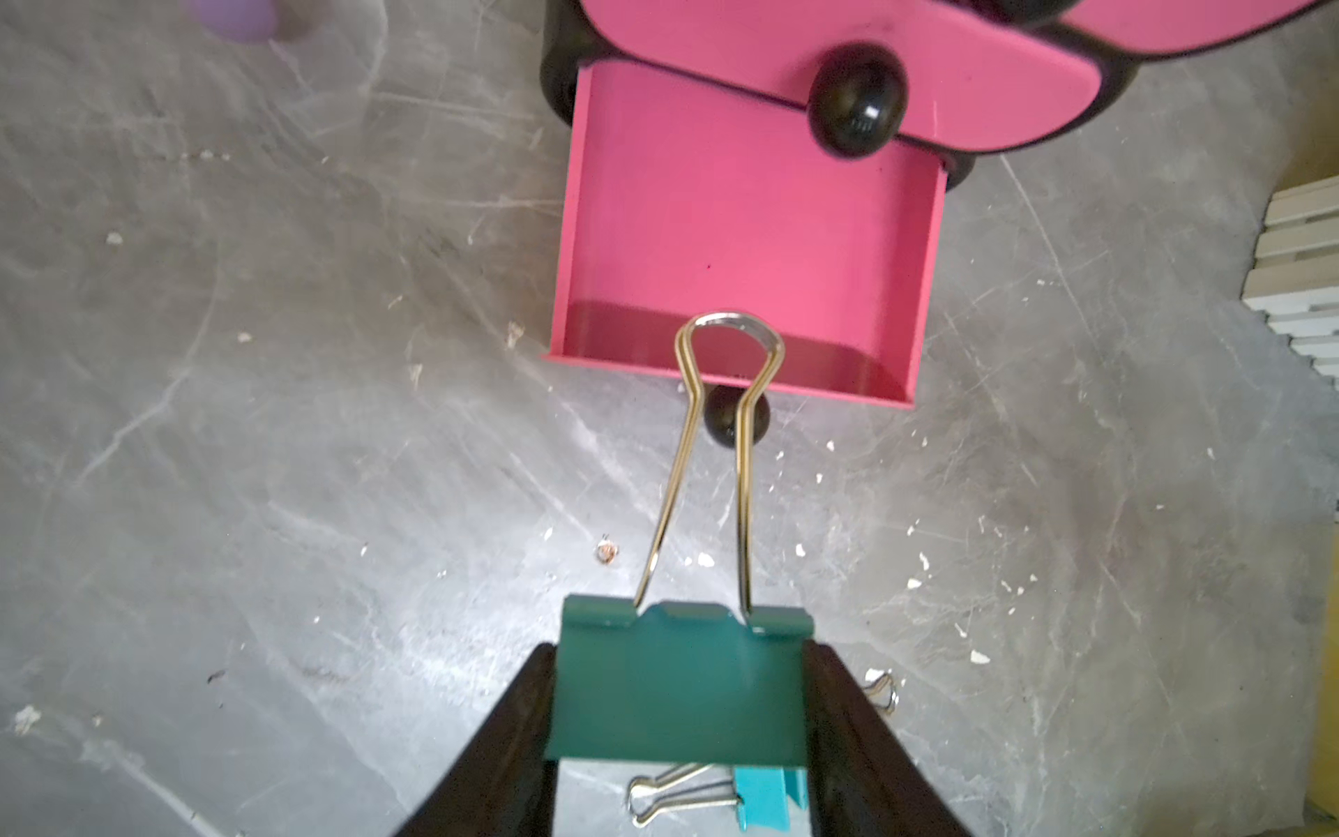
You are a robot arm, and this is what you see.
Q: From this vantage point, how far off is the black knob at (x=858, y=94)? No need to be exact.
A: ~14 centimeters
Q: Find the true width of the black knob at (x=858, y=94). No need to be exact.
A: ~3 centimeters
